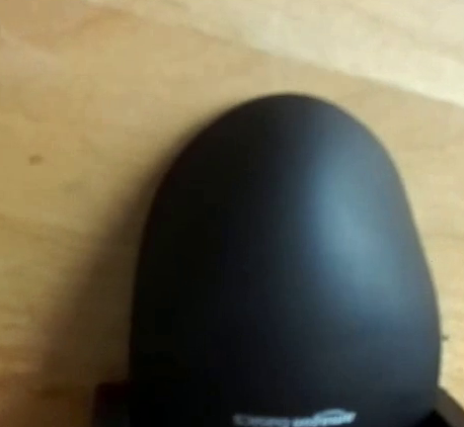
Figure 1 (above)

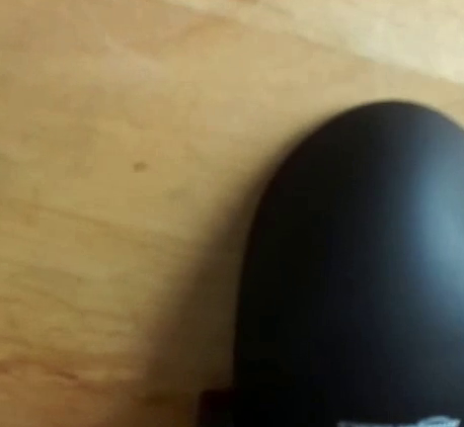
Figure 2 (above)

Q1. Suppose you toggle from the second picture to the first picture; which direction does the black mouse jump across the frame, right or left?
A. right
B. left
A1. B. left

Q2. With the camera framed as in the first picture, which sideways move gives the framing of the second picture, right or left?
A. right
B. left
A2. B. left

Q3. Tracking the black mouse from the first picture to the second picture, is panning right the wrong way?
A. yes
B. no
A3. B. no

